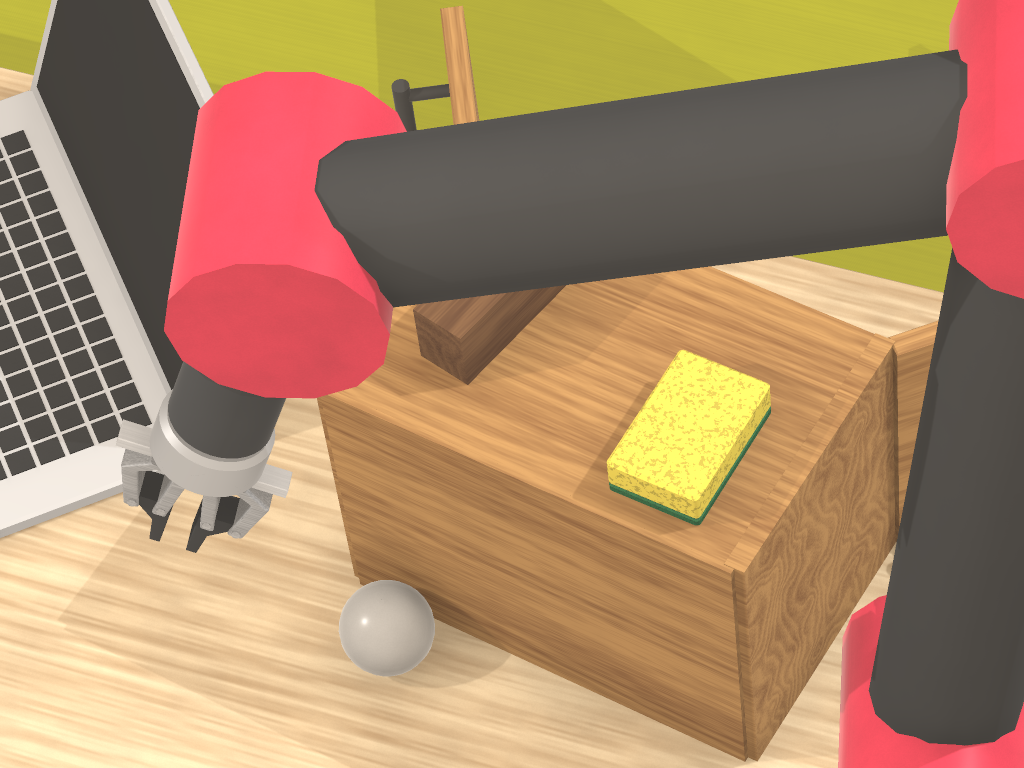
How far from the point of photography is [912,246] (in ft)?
9.159

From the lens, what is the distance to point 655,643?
2246mm

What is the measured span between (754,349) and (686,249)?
507 millimetres

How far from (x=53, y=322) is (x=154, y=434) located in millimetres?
607

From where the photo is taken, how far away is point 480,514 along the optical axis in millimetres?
2241

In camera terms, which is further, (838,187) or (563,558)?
(563,558)

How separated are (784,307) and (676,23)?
1.619ft

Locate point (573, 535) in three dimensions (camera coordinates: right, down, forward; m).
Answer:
(0.034, 0.084, 2.201)

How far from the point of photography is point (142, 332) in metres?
2.501

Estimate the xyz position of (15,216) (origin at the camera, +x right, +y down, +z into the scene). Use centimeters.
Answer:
(-32.2, -10.8, 256.9)

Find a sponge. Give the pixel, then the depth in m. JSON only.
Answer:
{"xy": [689, 437], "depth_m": 2.160}

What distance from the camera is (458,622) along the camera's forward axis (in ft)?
7.744

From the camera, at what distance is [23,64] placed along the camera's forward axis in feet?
9.879

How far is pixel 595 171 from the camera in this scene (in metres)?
1.724

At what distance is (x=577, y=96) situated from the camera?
109.98 inches

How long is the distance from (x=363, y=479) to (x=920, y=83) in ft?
2.267

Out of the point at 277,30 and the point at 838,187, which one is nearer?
the point at 838,187

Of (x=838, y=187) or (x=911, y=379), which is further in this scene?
(x=911, y=379)
